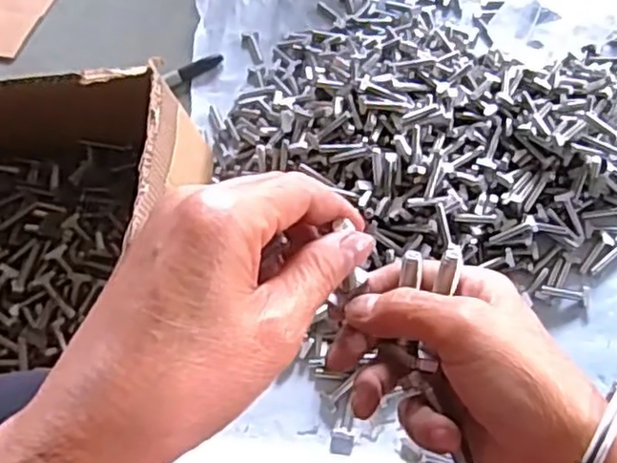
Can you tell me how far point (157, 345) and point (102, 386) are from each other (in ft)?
0.06

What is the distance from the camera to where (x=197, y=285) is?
216mm

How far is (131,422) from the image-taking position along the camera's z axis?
20.7 centimetres

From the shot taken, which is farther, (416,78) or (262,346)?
(416,78)

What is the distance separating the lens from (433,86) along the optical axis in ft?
2.44

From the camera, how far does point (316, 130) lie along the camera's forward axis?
2.477 ft

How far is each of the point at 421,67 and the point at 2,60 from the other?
0.56m

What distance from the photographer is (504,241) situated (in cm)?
69.6

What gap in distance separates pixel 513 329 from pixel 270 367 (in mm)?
92

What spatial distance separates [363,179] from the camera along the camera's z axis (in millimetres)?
723

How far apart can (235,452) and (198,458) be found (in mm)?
32

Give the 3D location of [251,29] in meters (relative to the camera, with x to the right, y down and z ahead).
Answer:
(-0.071, -0.275, 0.913)

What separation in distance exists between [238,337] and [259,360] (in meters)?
0.01

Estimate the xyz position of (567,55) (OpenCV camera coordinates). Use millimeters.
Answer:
(320, -216, 763)

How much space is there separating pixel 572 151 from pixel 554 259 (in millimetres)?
120

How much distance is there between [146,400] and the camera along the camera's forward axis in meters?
0.21

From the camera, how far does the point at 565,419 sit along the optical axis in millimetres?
232

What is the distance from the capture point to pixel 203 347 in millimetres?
214

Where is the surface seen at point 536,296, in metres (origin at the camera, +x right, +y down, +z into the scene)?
(0.243, 0.069, 0.688)
